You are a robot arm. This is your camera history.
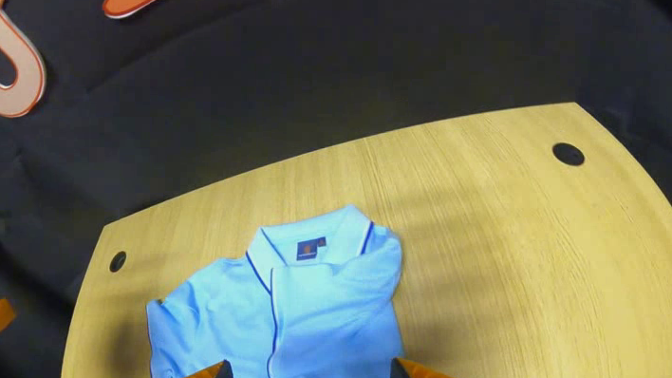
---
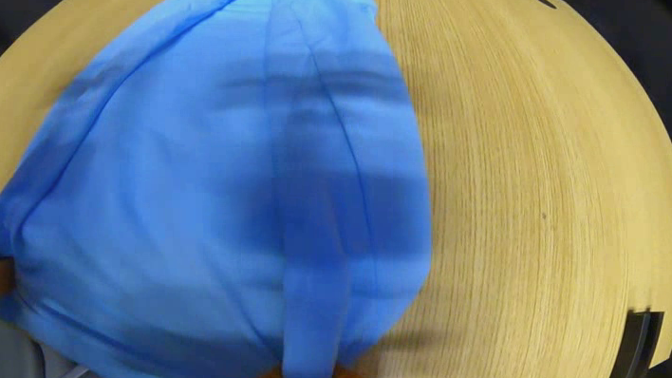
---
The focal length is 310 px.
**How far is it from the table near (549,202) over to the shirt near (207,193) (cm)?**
19.9 centimetres.

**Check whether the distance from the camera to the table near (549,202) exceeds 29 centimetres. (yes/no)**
No.

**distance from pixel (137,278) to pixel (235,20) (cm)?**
22.1 centimetres.

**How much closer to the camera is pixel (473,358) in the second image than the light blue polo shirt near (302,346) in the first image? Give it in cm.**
15.5 centimetres.

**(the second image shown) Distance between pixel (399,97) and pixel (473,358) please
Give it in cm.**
16.5 centimetres.

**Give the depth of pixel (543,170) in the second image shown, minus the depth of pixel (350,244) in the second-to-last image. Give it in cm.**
-19.0 centimetres.

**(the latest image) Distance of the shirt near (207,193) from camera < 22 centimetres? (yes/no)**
Yes.

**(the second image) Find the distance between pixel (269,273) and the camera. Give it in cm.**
13.0 centimetres.

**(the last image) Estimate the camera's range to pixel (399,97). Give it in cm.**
16.8 centimetres.

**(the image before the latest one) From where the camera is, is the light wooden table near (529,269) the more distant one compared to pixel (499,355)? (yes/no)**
Yes.

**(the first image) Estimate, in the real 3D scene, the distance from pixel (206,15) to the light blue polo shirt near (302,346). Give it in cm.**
43.0 centimetres.

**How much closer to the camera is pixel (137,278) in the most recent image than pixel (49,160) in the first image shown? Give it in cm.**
26.3 centimetres.

